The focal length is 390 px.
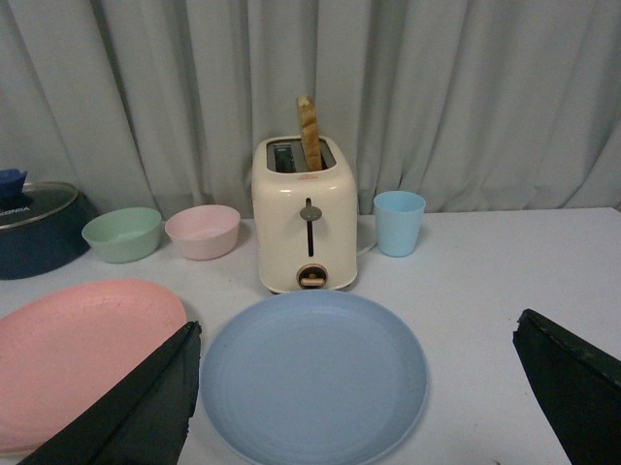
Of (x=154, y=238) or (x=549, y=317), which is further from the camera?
(x=154, y=238)

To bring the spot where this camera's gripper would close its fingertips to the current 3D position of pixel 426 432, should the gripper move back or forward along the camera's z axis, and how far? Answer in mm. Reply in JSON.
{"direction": "forward", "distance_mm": 247}

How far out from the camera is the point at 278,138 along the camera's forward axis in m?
0.61

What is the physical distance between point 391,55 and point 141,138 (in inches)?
16.23

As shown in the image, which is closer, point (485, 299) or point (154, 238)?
point (485, 299)

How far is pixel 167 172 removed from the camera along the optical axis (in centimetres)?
66.1

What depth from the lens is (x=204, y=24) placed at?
20.41 inches

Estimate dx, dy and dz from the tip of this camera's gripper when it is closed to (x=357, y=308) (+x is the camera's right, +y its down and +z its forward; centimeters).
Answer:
(4.8, 6.4, 36.7)

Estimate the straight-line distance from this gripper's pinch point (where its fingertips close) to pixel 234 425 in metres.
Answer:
0.30

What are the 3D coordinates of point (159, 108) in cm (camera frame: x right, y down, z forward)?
(-23.6, -20.2, 59.8)

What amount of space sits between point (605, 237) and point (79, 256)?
869 millimetres

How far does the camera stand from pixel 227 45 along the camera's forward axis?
1.760ft

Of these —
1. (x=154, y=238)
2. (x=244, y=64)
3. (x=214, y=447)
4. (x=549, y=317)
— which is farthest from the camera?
(x=154, y=238)

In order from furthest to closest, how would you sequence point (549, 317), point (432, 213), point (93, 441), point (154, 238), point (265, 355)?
point (432, 213) > point (154, 238) > point (549, 317) > point (265, 355) > point (93, 441)

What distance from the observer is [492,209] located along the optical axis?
731 millimetres

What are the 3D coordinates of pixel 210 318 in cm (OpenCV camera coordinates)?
(-12.8, 10.3, 48.9)

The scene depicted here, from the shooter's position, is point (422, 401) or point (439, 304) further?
point (439, 304)

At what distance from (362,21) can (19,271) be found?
60.7 cm

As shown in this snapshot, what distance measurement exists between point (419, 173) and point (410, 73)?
0.17 metres

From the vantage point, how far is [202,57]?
542 millimetres

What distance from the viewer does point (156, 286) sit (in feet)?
1.63

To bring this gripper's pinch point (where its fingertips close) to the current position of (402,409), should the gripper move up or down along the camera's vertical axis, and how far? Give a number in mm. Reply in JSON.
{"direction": "down", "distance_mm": 139}

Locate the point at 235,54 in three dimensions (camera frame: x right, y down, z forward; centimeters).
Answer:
(-10.9, -26.3, 55.2)

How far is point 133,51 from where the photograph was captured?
0.55 meters

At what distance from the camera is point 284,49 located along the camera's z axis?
21.75 inches

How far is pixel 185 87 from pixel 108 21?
0.423ft

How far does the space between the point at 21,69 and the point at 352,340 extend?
1.983 feet
